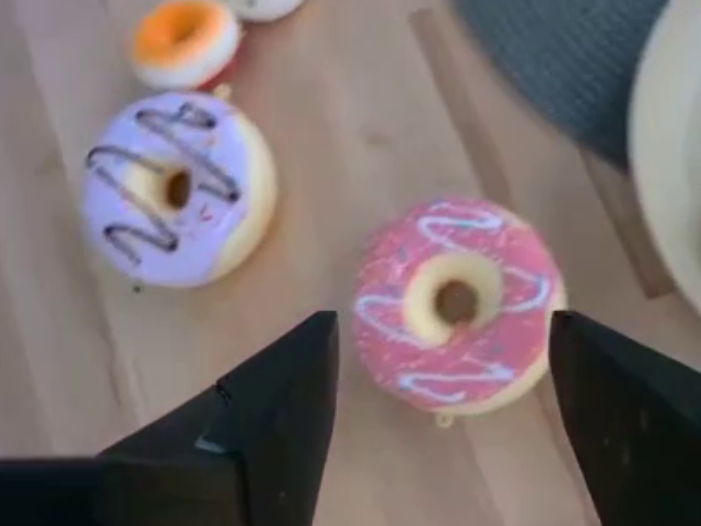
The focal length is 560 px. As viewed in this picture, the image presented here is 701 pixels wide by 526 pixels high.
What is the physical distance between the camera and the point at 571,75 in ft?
0.743

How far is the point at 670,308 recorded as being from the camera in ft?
0.693

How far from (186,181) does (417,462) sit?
0.151m

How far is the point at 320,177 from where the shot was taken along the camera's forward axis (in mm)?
251

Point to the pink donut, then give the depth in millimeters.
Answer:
(455, 304), 218 millimeters

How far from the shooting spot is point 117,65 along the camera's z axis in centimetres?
28.1

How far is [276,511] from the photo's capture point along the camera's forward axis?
71mm

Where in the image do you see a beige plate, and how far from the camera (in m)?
(684, 110), 0.206 m

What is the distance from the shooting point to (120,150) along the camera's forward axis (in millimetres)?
242

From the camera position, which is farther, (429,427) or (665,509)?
(429,427)

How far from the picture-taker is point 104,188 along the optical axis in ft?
0.795

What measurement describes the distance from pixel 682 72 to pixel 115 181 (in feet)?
0.760

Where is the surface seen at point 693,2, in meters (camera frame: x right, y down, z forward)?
(0.131, -0.100, 0.201)

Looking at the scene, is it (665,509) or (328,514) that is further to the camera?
(328,514)

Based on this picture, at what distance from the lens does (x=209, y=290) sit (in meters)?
0.259

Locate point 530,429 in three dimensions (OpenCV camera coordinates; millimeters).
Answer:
(72, 67, 220)

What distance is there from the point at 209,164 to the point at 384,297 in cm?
9.0

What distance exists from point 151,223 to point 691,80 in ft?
0.729

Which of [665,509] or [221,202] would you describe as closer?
[665,509]
